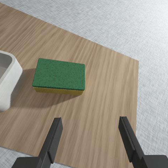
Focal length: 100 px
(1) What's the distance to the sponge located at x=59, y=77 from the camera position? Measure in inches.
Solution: Approximately 7.7 in.
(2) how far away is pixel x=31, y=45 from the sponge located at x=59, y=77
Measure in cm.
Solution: Approximately 13.1 cm.
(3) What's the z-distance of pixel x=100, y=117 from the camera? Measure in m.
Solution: Approximately 0.213 m.
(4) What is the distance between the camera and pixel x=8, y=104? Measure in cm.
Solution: Approximately 18.2 cm.
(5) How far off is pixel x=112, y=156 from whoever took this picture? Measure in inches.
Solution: Approximately 7.4 in.
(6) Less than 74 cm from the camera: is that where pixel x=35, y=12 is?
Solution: Yes.
